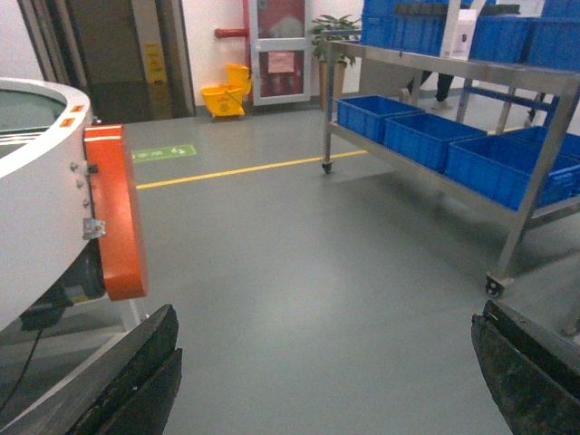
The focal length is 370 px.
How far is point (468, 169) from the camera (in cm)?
159.8
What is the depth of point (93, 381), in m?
0.072
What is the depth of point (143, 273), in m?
0.953
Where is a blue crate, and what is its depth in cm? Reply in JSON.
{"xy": [420, 138], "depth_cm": 180.8}
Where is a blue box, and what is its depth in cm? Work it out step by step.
Pixel: (500, 36)
Opposite edges: (474, 35), (524, 42)
Size in the image = √((524 − 474)² + (42 − 35)²) = 50 px
Actual size ≈ 21.1 cm
Distance = focal length × actual size / size in the image = 370 × 21.1 / 50 = 156.1 cm
